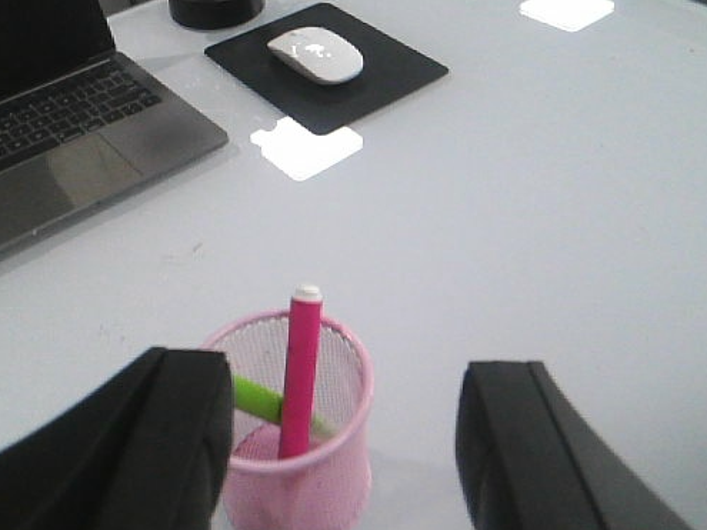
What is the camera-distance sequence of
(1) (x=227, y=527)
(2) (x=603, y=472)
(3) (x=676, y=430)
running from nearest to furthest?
(2) (x=603, y=472)
(1) (x=227, y=527)
(3) (x=676, y=430)

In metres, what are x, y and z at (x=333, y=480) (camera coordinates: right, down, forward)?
(-0.009, 0.100, 0.331)

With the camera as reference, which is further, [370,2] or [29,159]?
[370,2]

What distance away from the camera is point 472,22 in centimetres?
74.2

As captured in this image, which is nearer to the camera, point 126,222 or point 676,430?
point 676,430

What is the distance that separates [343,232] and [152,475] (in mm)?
445

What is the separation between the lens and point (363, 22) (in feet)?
2.46

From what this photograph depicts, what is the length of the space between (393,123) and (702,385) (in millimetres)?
327

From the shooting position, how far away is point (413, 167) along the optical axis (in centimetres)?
57.9

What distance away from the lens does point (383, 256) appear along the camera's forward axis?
51.0 centimetres

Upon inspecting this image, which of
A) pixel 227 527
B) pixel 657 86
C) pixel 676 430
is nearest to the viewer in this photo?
pixel 227 527

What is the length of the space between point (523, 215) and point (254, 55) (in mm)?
339

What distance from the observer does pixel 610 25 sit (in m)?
0.72

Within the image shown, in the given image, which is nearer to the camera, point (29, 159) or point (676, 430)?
point (676, 430)

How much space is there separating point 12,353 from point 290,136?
28.3 cm

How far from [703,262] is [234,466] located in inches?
14.26

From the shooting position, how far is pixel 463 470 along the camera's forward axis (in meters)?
0.11

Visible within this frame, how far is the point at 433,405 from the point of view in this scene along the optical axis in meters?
0.42

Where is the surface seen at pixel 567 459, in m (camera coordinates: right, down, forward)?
(0.027, 0.024, 0.090)

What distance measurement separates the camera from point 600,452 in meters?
0.09

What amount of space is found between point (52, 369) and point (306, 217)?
20.7cm

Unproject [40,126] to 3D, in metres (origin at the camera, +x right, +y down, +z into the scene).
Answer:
(-0.278, -0.123, 0.623)

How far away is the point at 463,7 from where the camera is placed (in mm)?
765
